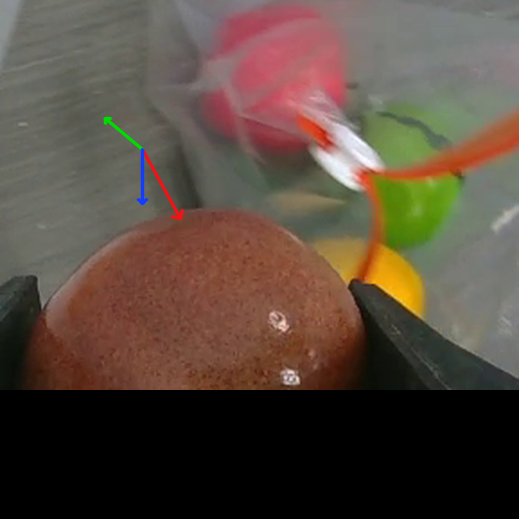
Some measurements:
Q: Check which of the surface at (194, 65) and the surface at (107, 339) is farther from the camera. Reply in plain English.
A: Between the surface at (194, 65) and the surface at (107, 339), the more distant from the lens is the surface at (194, 65).
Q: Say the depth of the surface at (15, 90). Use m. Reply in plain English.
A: Seen from the camera, the surface at (15, 90) lies at a depth of 0.35 metres.
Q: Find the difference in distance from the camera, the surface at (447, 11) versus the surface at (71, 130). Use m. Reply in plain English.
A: Along the depth axis, the surface at (447, 11) lies beyond the surface at (71, 130) by 0.14 metres.
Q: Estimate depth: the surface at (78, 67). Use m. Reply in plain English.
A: From the viewpoint of this photo, the surface at (78, 67) is 0.37 metres away.
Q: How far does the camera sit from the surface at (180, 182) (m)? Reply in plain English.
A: In this image, the depth of the surface at (180, 182) is roughly 0.39 metres.
